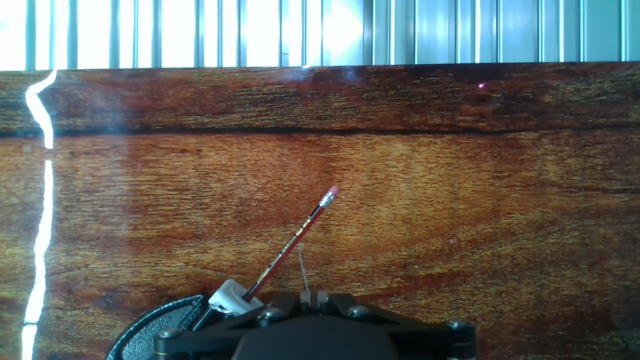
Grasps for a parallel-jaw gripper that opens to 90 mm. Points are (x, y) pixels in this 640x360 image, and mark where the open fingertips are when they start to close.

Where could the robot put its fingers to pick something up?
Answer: [[272, 238], [295, 264]]

